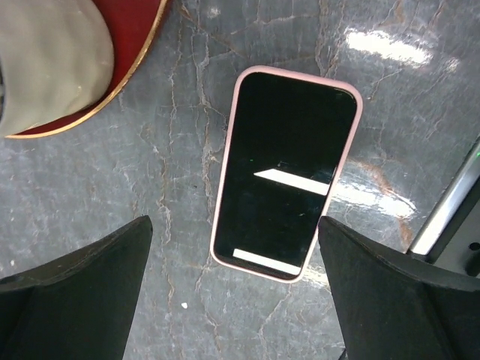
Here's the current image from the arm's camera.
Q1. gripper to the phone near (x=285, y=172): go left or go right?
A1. Looks like right.

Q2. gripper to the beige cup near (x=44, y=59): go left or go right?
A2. Looks like left.

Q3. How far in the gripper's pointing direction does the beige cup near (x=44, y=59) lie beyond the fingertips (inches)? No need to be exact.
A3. About 2 inches along the axis.

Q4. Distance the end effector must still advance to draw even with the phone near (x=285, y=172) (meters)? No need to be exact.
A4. The phone near (x=285, y=172) is 0.05 meters ahead.

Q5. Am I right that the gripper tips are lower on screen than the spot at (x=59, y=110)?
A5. Yes.

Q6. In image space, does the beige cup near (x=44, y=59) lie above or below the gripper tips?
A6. The beige cup near (x=44, y=59) appears above the gripper tips in the shot.

